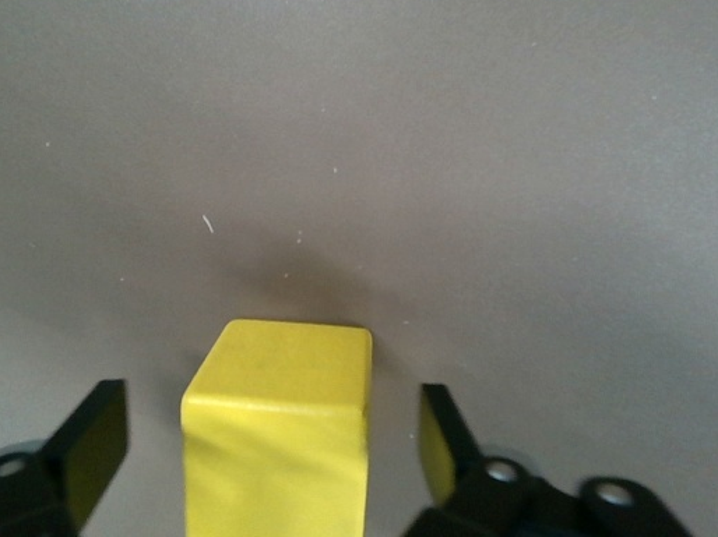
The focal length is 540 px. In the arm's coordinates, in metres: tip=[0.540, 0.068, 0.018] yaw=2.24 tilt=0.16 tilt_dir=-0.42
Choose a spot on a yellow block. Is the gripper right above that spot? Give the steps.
Yellow block: pixel (274, 410)
Spot straight below the gripper: (278, 400)
Error right in the picture ≈ 0.003 m
Error up in the picture ≈ 0.010 m
Picture right, in the arm's axes = (cos(yaw), sin(yaw)) = (cos(2.24), sin(2.24)) = (-0.620, 0.784)
Picture up, in the arm's axes = (-sin(yaw), cos(yaw)) = (-0.784, -0.620)
Move = error right × picture right + error up × picture up = 0.003 × (-0.620, 0.784) + 0.010 × (-0.784, -0.620) = (-0.010, -0.004) m
Target = tip + move = (0.540, 0.068) + (-0.010, -0.004) = (0.530, 0.064) m
Length of the move = √((-0.010)² + (-0.004)²) = 0.011 m
Lined up (within 0.02 m)? 0.011 < 0.02, so yes
